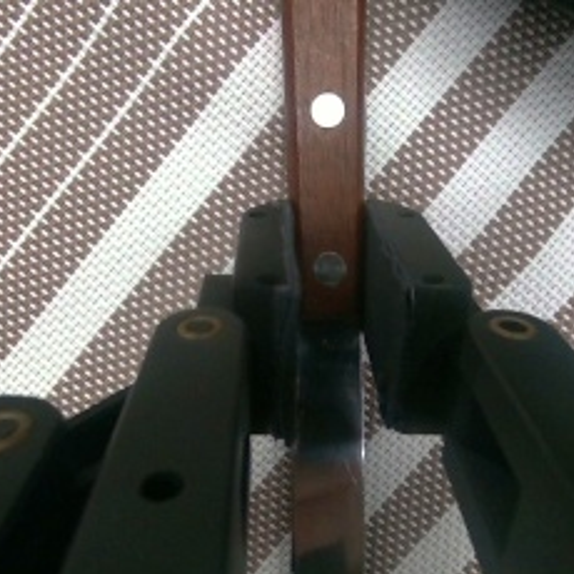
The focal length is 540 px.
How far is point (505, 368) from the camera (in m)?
0.067
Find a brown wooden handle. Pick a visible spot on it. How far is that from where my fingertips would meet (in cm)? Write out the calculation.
Where the fingertips would meet: at (313, 276), depth ≈ 10.8 cm
Brown wooden handle: at (330, 280), depth ≈ 9.4 cm
Ahead = object depth - fingertip depth = 9.4 - 10.8 = -1.4 cm
Right of the fingertips ≈ 0.2 cm
Down from the fingertips ≈ 0.1 cm
Total distance = √(ahead² + right² + down²) = √((-1.4)² + 0.2² + 0.1²) = 1.4 cm
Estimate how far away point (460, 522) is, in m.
0.113
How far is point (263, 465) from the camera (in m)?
0.111
